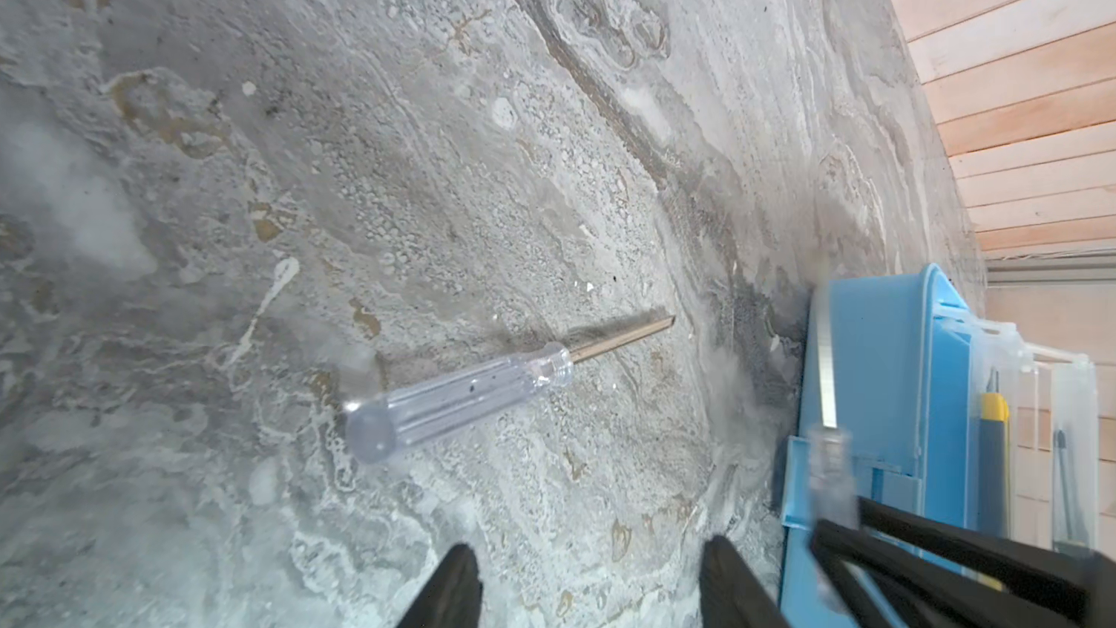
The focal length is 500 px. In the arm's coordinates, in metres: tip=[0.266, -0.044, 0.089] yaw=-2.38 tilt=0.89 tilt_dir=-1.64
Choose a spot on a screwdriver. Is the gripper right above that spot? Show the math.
Screwdriver: pixel (392, 422)
Spot straight below the gripper: (407, 480)
Error right in the image: about -0.005 m
Error up in the image: about 0.017 m
Image right, in the arm's axes = (cos(yaw), sin(yaw)) = (cos(-2.38), sin(-2.38)) = (-0.724, -0.690)
Image up, in the arm's axes = (-sin(yaw), cos(yaw)) = (0.690, -0.724)
Move = error right * image right + error up * image up = -0.005 * (-0.724, -0.690) + 0.017 * (0.690, -0.724) = (0.015, -0.009) m
New position = tip + move = (0.266, -0.044) + (0.015, -0.009) = (0.281, -0.053) m
Distance to move = sqrt(0.015^2 + (-0.009)^2) = 0.017 m
Lined up (within 0.02 m)? 0.017 < 0.02, so yes
